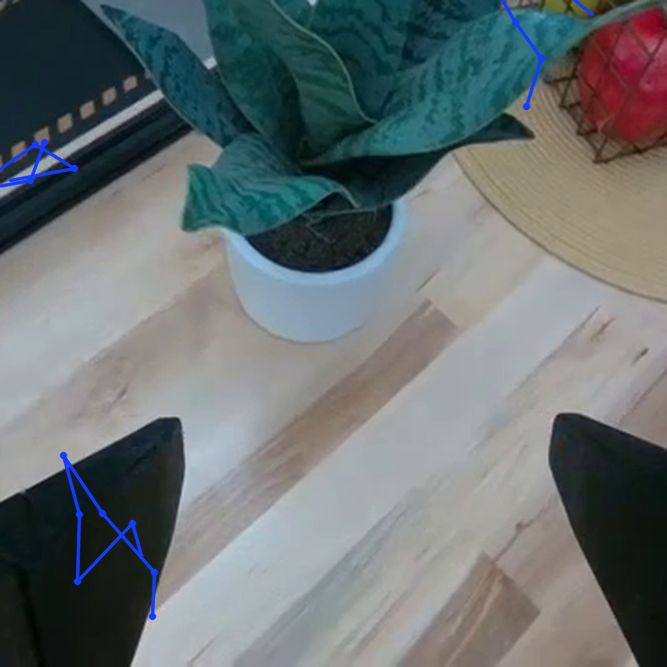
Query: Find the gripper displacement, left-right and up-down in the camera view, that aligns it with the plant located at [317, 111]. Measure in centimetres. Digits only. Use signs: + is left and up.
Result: 0.9, 5.9
